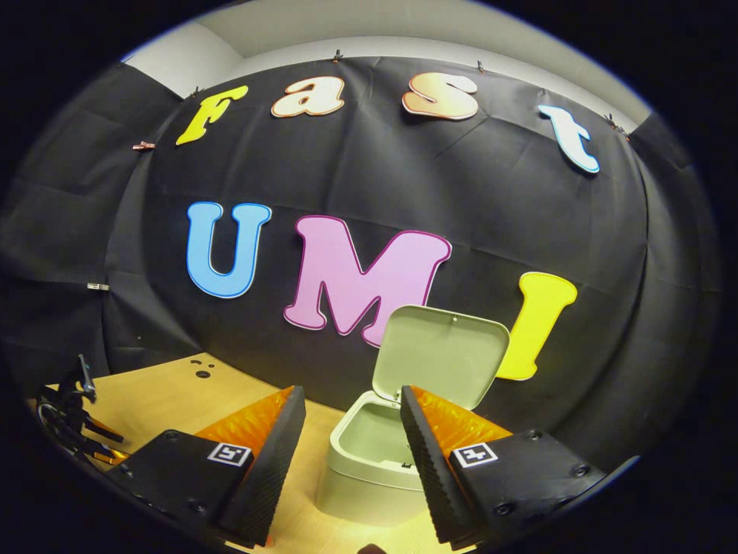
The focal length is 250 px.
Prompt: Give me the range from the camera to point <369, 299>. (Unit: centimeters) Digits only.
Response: 52.5

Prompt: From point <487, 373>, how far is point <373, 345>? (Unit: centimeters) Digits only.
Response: 28.5

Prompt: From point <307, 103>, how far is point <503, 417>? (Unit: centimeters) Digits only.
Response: 113.2

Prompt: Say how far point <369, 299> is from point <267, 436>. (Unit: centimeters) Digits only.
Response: 45.0

